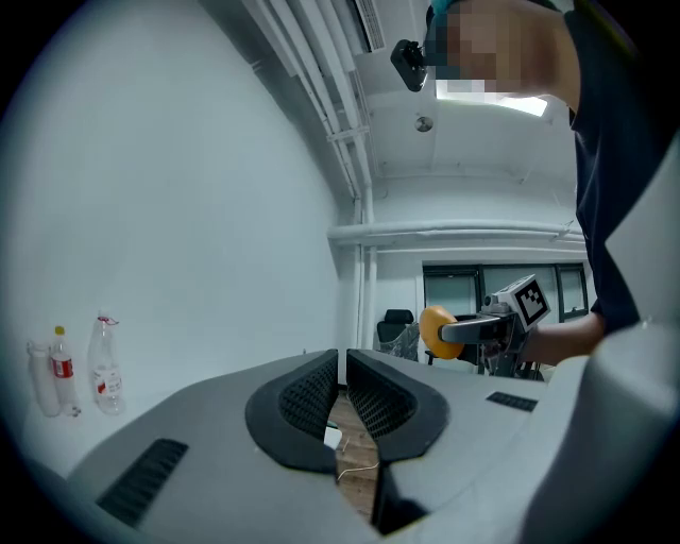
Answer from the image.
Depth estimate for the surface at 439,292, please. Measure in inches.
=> 86.8 in.
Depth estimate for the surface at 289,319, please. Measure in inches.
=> 47.7 in.
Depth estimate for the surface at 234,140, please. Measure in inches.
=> 26.5 in.
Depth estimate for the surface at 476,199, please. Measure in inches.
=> 75.1 in.
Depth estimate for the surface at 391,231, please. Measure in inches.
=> 70.7 in.
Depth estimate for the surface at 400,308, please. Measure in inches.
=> 79.9 in.
